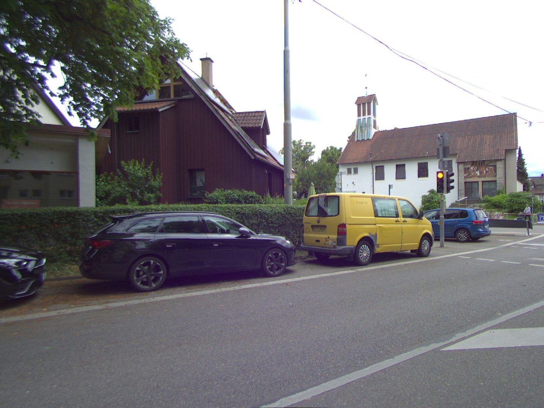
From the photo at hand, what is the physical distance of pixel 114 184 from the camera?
14.8m

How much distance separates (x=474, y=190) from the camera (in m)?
43.0

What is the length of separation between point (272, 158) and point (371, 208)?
38.5 feet

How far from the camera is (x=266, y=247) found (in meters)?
7.63

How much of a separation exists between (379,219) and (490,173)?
41142 mm

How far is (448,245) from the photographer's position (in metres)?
12.8

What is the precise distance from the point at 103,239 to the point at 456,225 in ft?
50.6

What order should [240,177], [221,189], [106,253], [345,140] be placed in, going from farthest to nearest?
1. [345,140]
2. [240,177]
3. [221,189]
4. [106,253]

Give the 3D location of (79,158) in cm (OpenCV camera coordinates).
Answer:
(-688, -156, 1255)

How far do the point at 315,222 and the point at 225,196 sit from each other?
259 inches

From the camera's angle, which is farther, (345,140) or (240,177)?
(345,140)

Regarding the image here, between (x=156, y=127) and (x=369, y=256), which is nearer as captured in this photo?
(x=369, y=256)

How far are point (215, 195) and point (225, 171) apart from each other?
1984 millimetres

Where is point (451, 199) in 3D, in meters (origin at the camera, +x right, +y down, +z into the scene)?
(22.82, -0.51, 41.17)

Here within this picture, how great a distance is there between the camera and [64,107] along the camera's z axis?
28.0ft

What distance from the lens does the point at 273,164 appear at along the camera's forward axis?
1859cm

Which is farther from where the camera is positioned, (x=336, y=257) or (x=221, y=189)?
(x=221, y=189)

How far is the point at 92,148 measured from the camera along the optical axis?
14.3 m

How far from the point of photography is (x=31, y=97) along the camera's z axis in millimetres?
8241

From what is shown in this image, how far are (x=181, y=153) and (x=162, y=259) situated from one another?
1121 centimetres

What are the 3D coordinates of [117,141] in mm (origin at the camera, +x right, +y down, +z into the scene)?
(-7259, -2824, 16322)

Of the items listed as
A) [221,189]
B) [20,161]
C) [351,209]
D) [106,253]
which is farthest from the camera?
[221,189]

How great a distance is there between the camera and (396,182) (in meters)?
50.3
